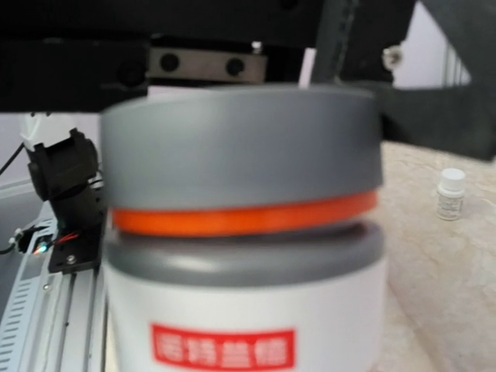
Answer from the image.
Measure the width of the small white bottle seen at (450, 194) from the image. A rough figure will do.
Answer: Approx. 3 centimeters.
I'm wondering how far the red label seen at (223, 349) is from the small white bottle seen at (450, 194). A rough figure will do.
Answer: Approx. 47 centimeters.
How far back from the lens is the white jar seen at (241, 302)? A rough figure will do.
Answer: Approx. 5 centimeters.
